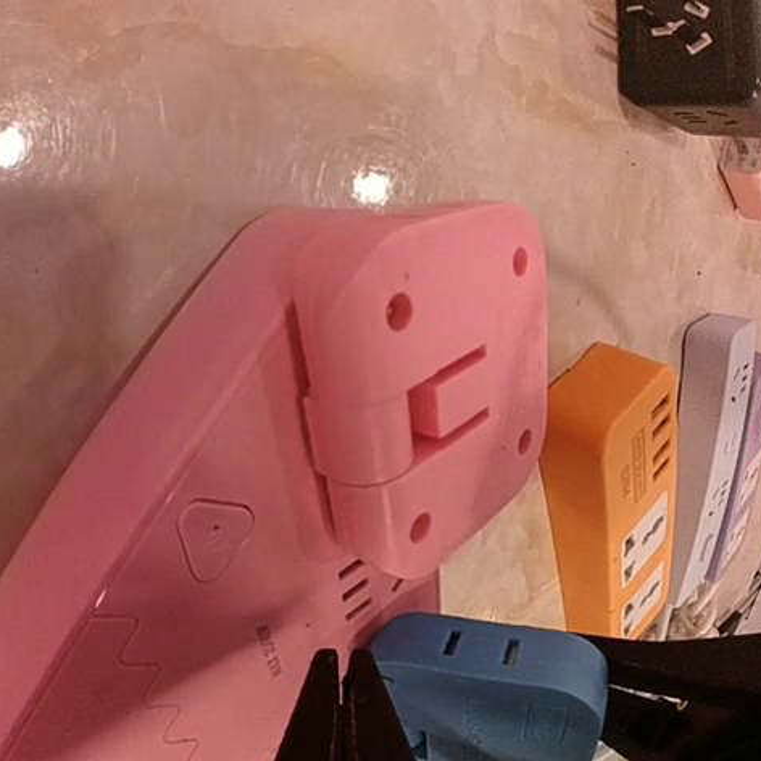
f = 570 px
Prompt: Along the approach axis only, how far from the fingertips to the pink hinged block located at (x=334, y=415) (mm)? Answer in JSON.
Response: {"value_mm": 16}

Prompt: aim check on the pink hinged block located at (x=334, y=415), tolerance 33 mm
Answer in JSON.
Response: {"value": false}

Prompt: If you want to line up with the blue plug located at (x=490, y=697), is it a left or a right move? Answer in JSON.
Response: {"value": "right"}

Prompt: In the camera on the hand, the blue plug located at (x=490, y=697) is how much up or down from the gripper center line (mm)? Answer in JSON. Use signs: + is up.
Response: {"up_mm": -12}

